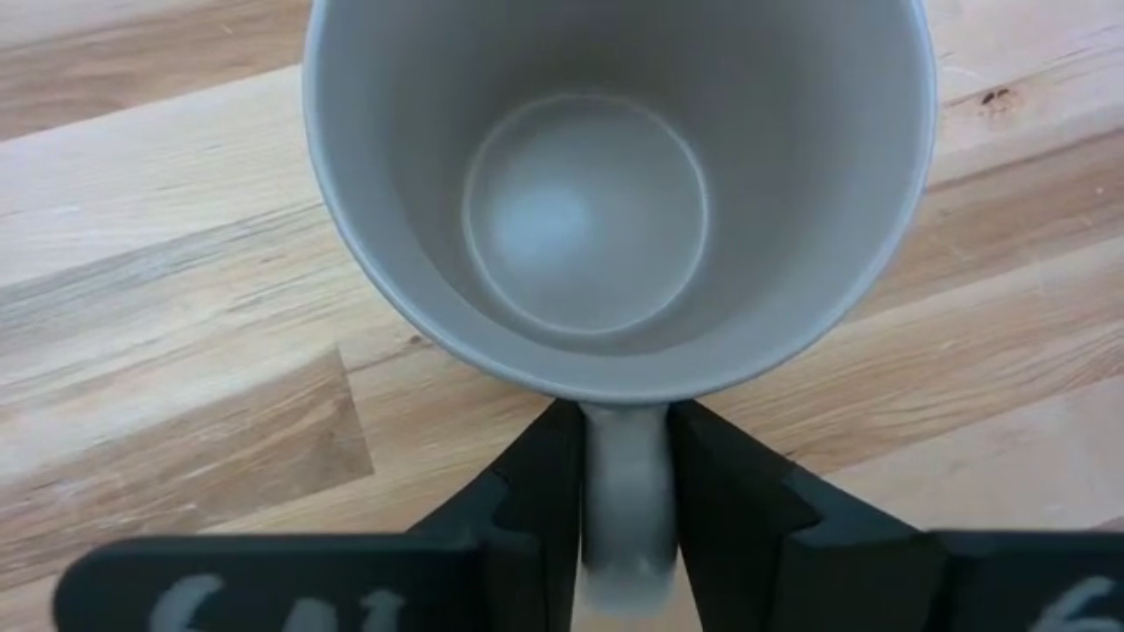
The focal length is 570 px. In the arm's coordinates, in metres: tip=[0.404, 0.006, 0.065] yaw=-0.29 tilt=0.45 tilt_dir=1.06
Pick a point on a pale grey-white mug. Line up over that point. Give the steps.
Pale grey-white mug: pixel (613, 176)
Spot straight below the gripper: (620, 421)
Gap right in the image ≈ 0.004 m
Gap up in the image ≈ 0.059 m
Image right, in the arm's axes = (cos(yaw), sin(yaw)) = (cos(-0.29), sin(-0.29)) = (0.958, -0.286)
Image up, in the arm's axes = (-sin(yaw), cos(yaw)) = (0.286, 0.958)
Move = gap right × image right + gap up × image up = 0.004 × (0.958, -0.286) + 0.059 × (0.286, 0.958) = (0.021, 0.055) m
Target = tip + move = (0.404, 0.006) + (0.021, 0.055) = (0.425, 0.061) m
Distance to move = √(0.021² + 0.055²) = 0.059 m
Lined up to begin with (within 0.02 m)? 0.059 ≥ 0.02, so no
